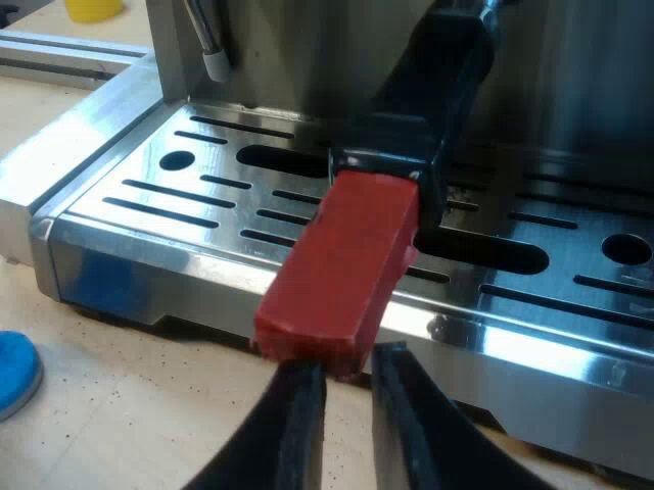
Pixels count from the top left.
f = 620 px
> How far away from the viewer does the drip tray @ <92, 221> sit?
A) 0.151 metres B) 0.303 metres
B
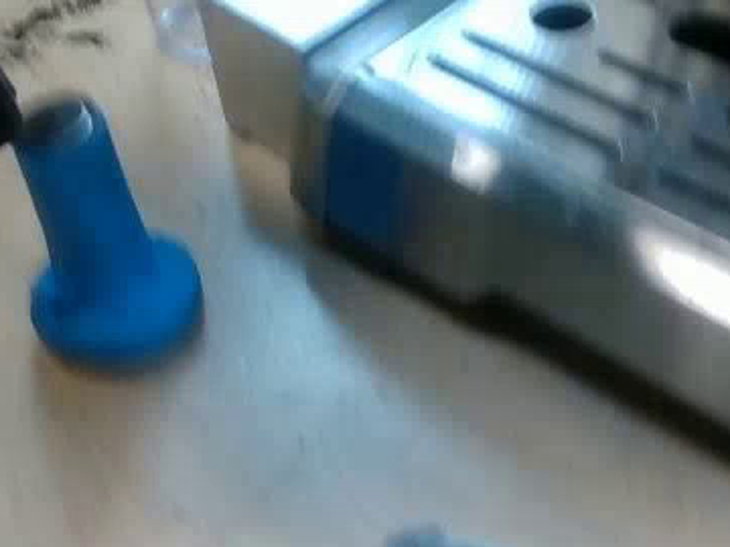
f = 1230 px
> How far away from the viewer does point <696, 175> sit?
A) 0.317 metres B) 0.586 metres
A
